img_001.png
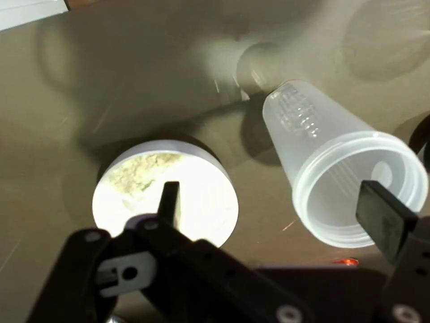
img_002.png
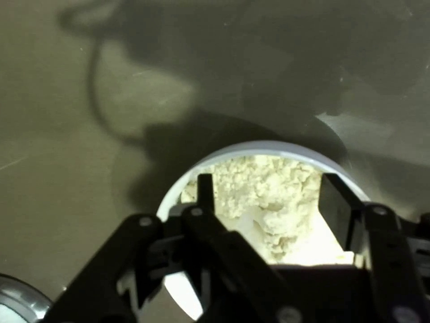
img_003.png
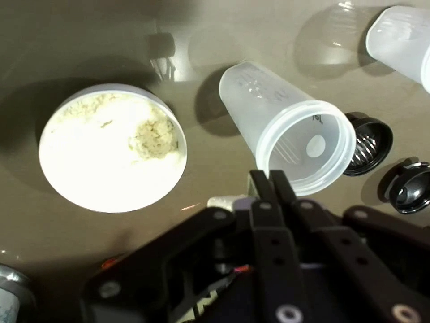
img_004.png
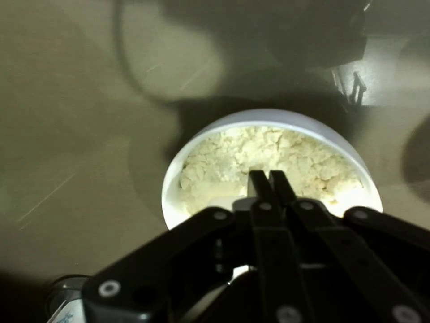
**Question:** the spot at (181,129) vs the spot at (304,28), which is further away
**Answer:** The spot at (181,129)

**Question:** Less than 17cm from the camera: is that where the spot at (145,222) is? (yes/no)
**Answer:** No

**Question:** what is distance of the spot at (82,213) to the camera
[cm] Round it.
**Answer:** 40cm

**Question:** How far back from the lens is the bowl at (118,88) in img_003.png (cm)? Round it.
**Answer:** 35cm

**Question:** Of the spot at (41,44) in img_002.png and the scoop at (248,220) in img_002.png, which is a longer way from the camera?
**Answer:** The spot at (41,44) in img_002.png

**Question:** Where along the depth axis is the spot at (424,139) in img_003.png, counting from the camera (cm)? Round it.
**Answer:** 59cm

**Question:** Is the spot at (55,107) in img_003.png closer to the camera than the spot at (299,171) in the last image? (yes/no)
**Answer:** No

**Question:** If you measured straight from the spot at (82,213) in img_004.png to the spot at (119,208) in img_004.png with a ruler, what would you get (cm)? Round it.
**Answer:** 6cm

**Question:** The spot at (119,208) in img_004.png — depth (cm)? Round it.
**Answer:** 38cm

